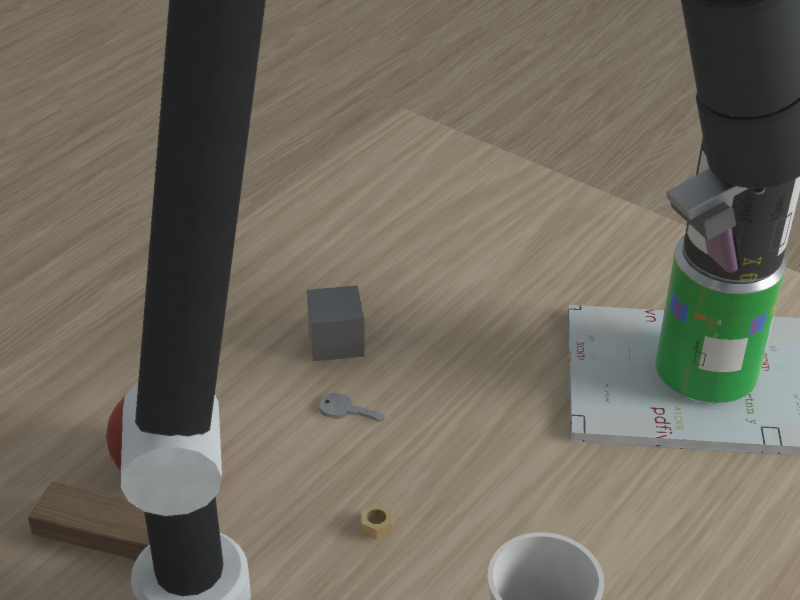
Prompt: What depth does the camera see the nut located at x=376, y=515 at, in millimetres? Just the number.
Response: 889

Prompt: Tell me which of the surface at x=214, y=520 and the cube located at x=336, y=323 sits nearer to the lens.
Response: surface at x=214, y=520

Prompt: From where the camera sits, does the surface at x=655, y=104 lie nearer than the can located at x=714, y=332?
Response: Nope

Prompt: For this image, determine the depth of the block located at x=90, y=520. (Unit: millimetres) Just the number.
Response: 866

